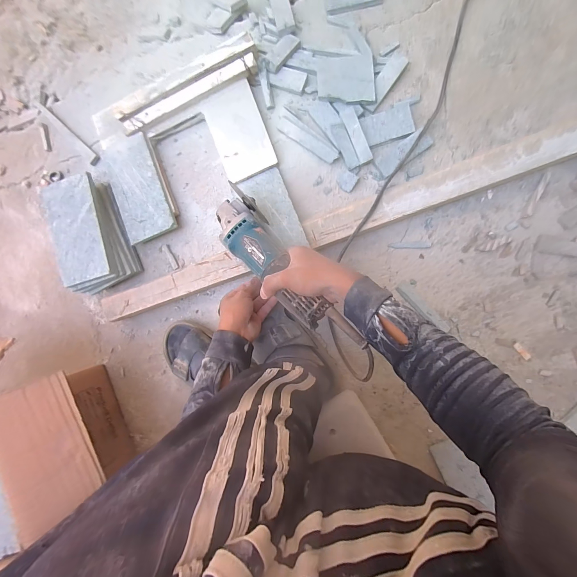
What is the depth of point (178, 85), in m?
0.521
